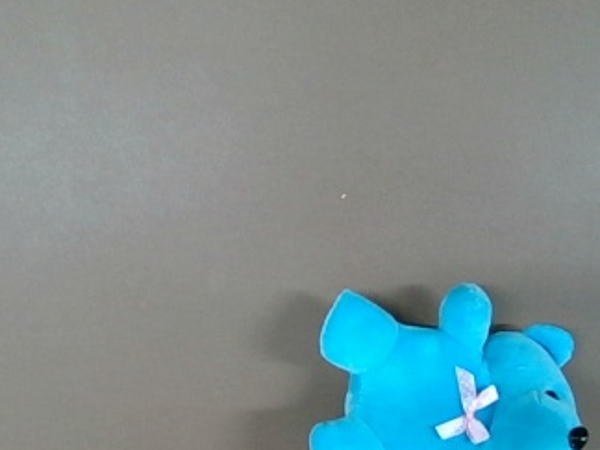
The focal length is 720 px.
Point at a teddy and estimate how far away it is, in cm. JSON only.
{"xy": [447, 417], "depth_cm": 49.5}
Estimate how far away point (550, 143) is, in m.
0.517
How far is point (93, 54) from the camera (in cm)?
52.2
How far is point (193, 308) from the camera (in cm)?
54.9
